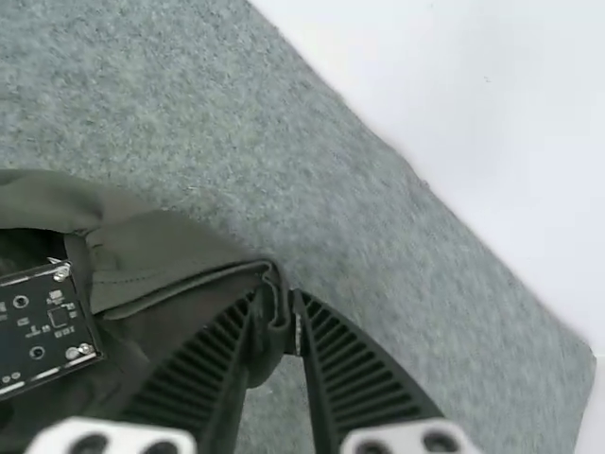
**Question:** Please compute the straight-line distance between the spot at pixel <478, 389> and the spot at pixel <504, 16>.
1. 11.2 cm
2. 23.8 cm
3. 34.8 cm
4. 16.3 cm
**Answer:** 3

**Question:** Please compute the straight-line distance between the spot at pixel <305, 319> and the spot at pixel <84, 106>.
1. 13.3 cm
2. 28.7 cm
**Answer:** 2

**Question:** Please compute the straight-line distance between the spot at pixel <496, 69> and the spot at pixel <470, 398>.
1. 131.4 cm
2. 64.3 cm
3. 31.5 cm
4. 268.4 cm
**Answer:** 3

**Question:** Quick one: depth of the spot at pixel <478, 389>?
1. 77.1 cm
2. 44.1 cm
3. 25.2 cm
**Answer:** 2

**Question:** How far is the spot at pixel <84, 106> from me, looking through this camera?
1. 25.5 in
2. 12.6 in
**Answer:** 2

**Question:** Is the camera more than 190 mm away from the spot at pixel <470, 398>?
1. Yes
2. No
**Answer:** 1

